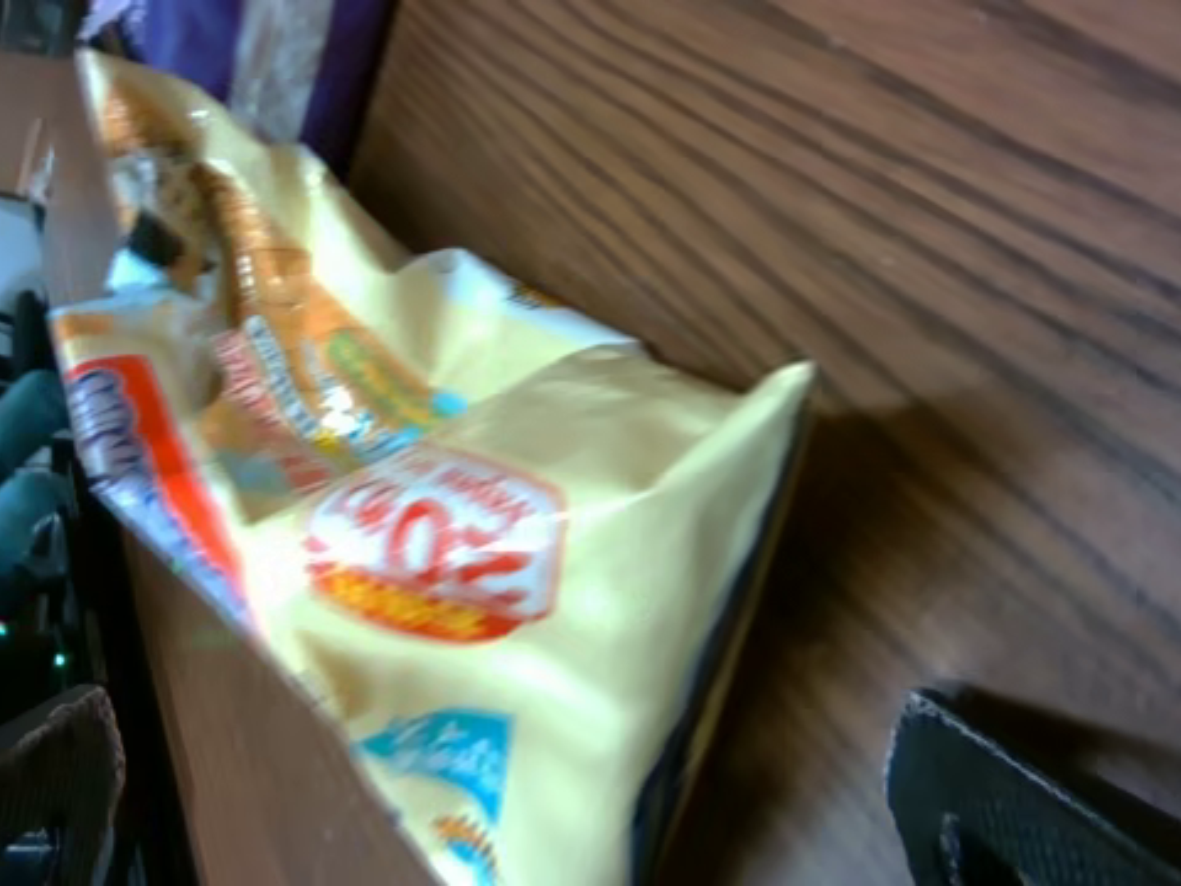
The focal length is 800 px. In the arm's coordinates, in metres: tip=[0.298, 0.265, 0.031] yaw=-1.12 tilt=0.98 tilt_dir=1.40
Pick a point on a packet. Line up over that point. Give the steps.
Packet: at (449, 493)
Where the gripper would land: (575, 715)
Gap right in the image ≈ -0.011 m
Gap up in the image ≈ 0.028 m
Image right, in the arm's axes = (cos(yaw), sin(yaw)) = (cos(-1.12), sin(-1.12)) = (0.436, -0.900)
Image up, in the arm's axes = (-sin(yaw), cos(yaw)) = (0.900, 0.436)
Move = gap right · image right + gap up · image up = -0.011 · (0.436, -0.900) + 0.028 · (0.900, 0.436) = (0.020, 0.022) m
Goal = tip + move = (0.298, 0.265) + (0.020, 0.022) = (0.318, 0.287) m
Length of the move = √(0.020² + 0.022²) = 0.030 m
Lined up before moving (within 0.02 m)? 0.030 ≥ 0.02, so no
